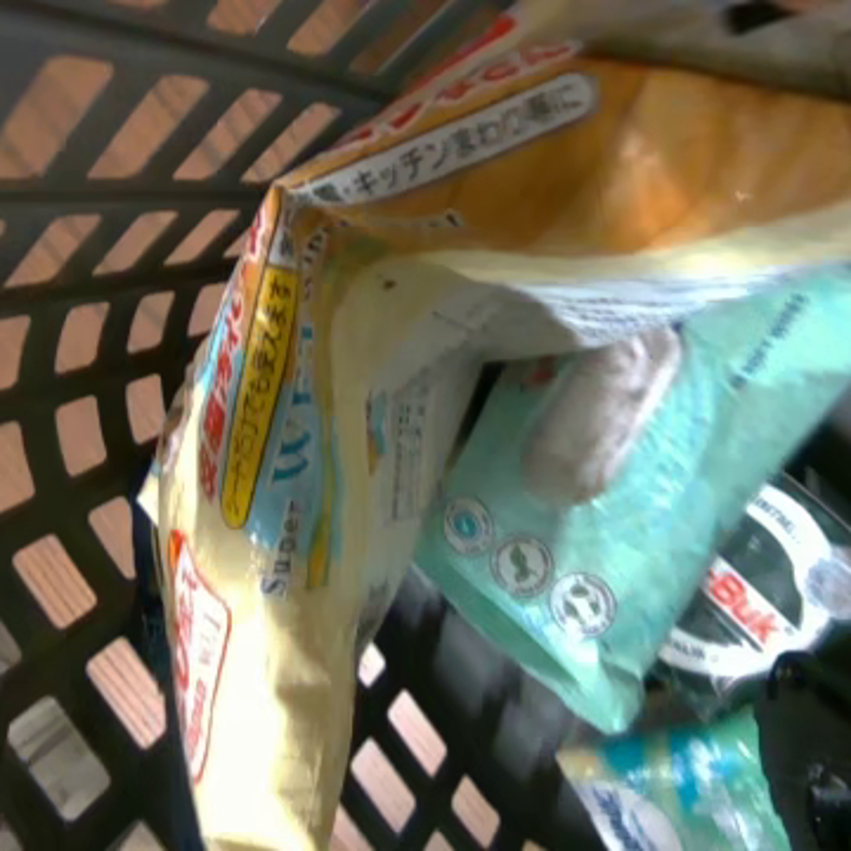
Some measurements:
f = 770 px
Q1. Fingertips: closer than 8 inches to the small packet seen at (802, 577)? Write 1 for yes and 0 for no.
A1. 1

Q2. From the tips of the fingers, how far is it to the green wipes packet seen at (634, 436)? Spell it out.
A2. four inches

